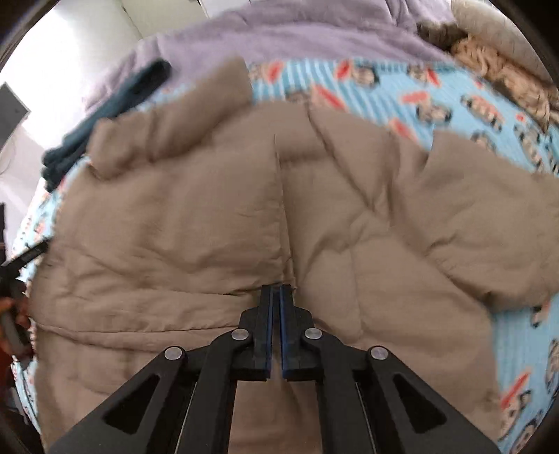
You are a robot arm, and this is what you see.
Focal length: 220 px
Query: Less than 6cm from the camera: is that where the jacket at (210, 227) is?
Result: no
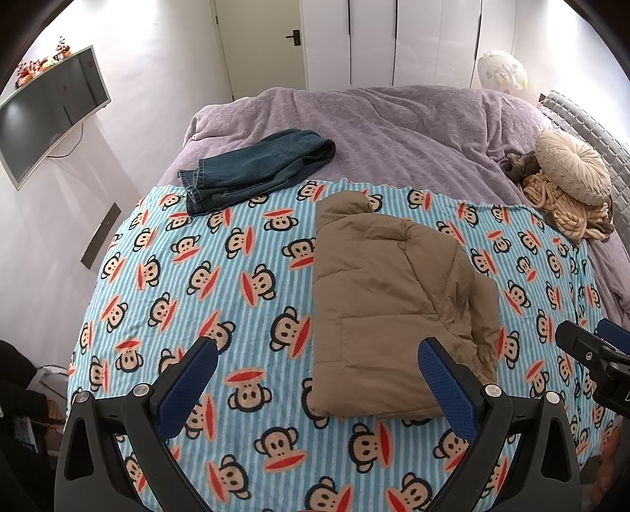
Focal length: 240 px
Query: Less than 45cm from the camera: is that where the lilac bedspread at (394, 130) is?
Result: no
